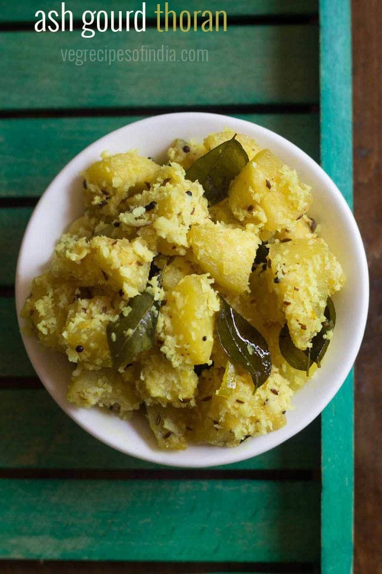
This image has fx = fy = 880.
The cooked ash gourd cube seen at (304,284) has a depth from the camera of 0.307 m.
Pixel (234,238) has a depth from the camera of 0.303 m.
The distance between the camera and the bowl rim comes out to 0.329 m.
